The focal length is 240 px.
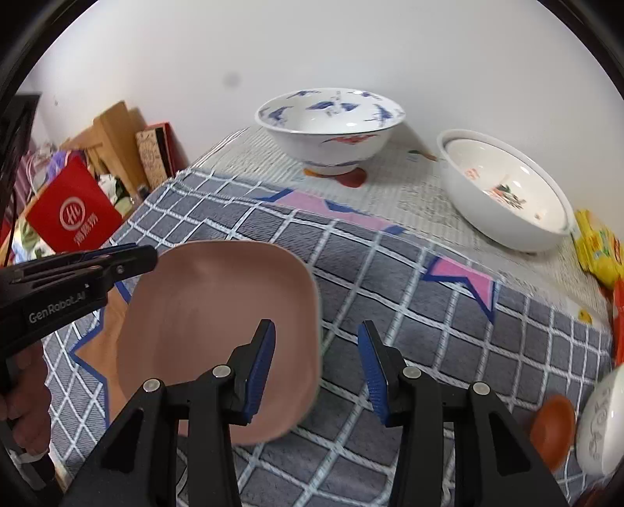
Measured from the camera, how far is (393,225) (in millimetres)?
201

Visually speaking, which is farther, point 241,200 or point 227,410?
point 241,200

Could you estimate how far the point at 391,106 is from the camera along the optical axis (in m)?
0.231

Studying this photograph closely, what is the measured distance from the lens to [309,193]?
244mm

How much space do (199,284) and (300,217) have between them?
10.2 centimetres

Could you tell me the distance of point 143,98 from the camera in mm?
384

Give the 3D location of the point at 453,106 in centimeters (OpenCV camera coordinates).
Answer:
(17.6, -20.3, 22.1)

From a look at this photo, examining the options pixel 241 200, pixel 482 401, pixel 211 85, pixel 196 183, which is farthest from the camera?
pixel 211 85

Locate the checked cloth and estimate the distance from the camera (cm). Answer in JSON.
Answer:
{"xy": [390, 273], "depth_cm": 17.4}

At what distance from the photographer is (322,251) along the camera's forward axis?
185mm

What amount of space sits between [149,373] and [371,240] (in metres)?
0.198

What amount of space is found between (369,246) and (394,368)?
4.61 inches

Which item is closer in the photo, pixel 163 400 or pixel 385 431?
pixel 163 400

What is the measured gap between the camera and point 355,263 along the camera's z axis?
179mm

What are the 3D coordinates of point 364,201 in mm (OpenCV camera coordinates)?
(48, -64, 234)

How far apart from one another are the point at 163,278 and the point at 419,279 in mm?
200

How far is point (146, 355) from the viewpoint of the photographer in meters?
0.135

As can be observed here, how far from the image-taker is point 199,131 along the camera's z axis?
1.399ft
